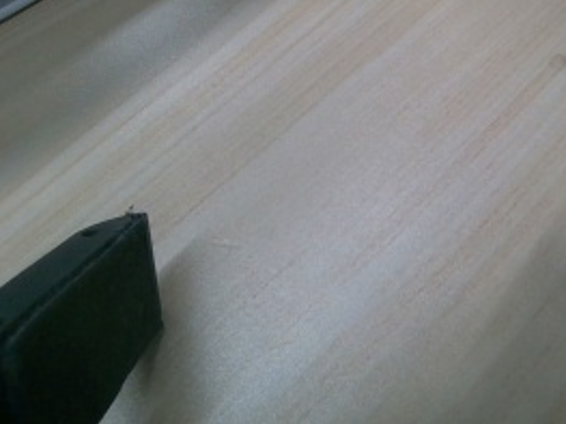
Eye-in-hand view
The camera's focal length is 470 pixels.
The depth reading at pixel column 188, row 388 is 3.8 in.
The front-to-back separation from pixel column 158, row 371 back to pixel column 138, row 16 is 1.6 in.
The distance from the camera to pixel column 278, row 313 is 4.0 in.
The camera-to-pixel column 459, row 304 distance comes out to 3.8 in.
